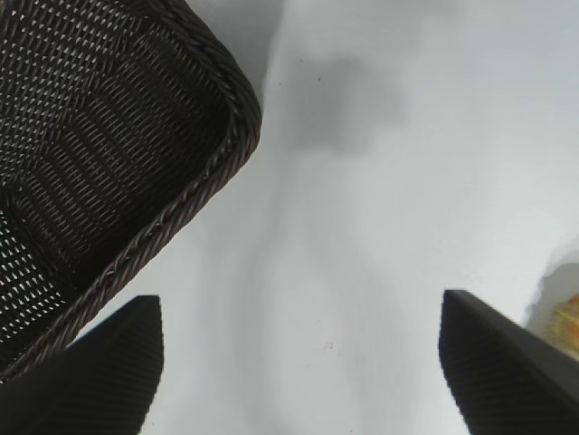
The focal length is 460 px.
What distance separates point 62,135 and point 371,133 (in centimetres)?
25.0

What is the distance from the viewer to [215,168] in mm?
291

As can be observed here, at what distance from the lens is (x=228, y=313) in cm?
36.8

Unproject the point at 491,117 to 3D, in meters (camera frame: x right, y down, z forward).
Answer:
(0.136, -0.062, 0.320)

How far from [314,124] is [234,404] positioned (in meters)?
0.225

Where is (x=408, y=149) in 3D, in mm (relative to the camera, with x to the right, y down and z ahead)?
(84, -41, 335)

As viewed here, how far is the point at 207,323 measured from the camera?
37.2cm

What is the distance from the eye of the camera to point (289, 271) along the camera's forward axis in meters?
0.357

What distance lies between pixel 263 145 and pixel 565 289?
23.4 cm

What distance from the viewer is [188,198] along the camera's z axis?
0.921 feet

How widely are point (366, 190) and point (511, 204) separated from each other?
0.320 feet

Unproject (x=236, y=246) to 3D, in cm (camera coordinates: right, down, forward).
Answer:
(-4.4, 3.1, 36.8)

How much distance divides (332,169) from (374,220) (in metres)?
0.050

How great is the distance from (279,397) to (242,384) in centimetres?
3.1

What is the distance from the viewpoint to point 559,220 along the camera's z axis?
30.9 cm

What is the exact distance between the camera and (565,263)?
30.8 centimetres

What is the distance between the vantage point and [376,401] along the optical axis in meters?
0.340

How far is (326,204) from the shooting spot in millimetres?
350
